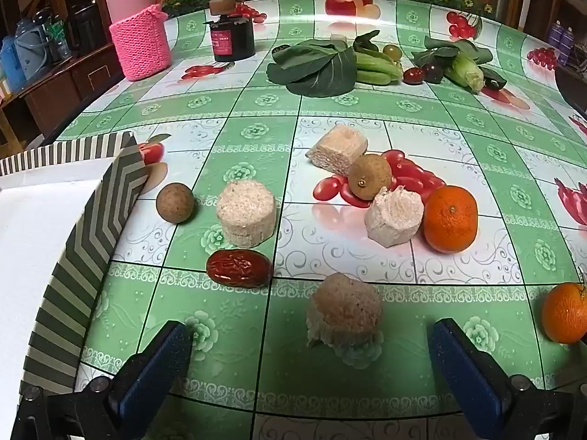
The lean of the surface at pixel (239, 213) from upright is 80 degrees.
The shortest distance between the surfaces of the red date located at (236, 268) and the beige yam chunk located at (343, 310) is 21 millimetres.
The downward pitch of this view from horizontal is 50 degrees.
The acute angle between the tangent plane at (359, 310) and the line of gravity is 80 degrees.
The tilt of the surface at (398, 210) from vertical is 77 degrees.
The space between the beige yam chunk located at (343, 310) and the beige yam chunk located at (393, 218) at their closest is 30 millimetres.
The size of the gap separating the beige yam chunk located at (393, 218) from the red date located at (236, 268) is 49 millimetres.
